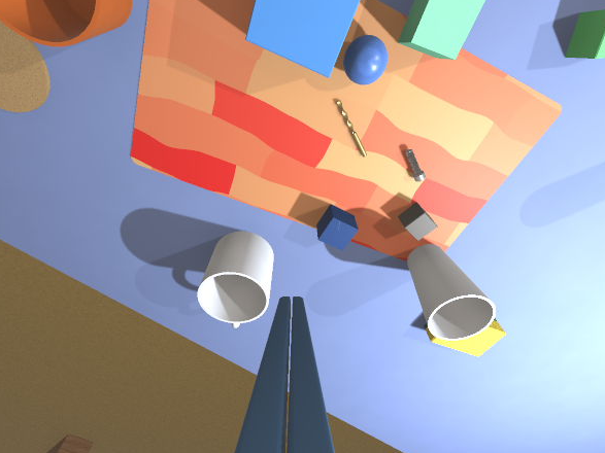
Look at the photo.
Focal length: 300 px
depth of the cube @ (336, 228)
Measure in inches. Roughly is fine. Approximately 14in.
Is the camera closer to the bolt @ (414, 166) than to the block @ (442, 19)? No.
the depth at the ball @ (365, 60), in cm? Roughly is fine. Approximately 26cm.
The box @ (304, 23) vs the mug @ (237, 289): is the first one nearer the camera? Yes.
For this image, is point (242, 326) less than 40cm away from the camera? No.
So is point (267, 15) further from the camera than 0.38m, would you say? No.
